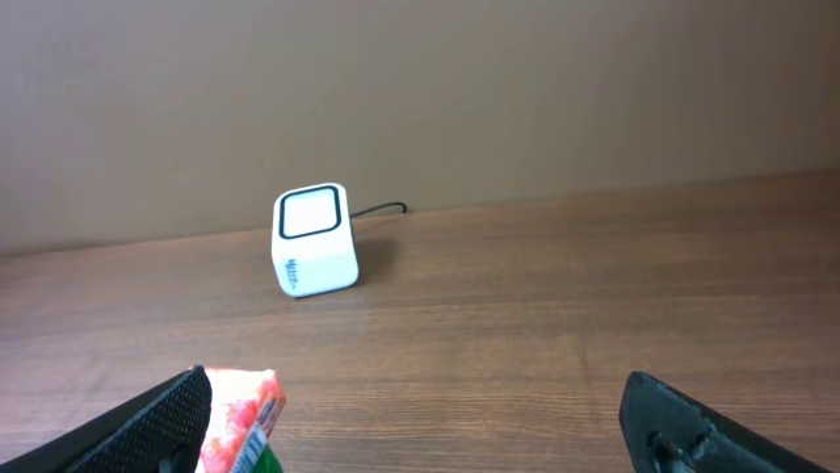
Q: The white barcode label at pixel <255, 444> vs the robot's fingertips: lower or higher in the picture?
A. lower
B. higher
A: A
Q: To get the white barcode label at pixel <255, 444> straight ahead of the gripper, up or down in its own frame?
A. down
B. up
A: A
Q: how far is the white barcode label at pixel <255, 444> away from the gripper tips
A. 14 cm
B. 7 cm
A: A
